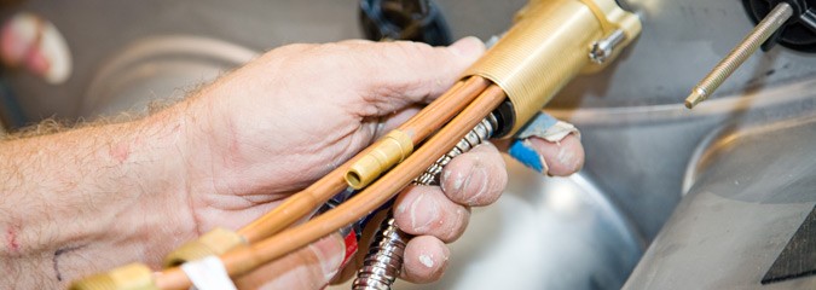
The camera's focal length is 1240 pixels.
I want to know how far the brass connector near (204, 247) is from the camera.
54 centimetres
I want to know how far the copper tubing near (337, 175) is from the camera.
60 centimetres
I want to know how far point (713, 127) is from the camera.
75 centimetres
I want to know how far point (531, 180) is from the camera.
80 centimetres
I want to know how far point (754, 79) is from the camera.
72 centimetres
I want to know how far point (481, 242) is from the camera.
75 centimetres
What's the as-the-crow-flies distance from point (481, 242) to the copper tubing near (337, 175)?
17 centimetres
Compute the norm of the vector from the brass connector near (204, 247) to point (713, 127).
35 centimetres
